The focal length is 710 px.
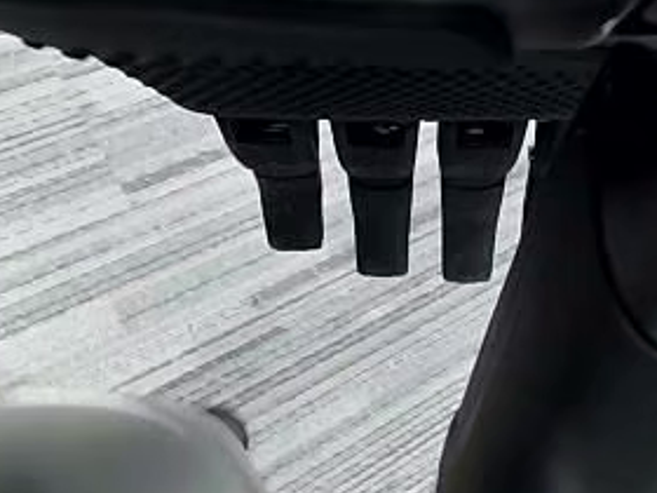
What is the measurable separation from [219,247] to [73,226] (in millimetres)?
113

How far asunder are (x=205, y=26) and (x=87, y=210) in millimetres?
584

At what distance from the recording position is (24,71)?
63.3 centimetres

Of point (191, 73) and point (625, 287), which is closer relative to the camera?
point (625, 287)

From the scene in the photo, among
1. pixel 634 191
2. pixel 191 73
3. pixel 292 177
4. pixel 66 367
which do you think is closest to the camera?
pixel 634 191

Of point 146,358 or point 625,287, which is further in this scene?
point 146,358

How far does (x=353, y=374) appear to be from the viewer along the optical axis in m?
0.628

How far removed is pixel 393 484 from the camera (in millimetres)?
620

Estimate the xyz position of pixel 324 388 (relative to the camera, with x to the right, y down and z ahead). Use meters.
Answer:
(-0.001, 0.123, 0.621)

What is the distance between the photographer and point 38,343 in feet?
1.952

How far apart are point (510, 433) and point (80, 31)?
53 mm

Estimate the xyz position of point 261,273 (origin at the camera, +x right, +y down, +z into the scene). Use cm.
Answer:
(-5.5, 2.4, 63.1)

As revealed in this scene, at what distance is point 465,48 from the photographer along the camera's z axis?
6.0 cm

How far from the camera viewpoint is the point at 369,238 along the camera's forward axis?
0.178m

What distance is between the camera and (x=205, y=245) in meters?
0.626

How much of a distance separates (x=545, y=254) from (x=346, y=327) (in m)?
0.580

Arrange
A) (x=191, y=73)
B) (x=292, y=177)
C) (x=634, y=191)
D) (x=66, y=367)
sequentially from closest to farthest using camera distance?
(x=634, y=191) → (x=191, y=73) → (x=292, y=177) → (x=66, y=367)

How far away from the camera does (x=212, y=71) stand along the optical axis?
79 mm

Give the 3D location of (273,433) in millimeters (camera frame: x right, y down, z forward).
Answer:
(-43, 156, 608)

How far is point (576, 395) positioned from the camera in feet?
0.192

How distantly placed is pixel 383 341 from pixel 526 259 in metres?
0.584

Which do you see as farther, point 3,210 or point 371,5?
point 3,210
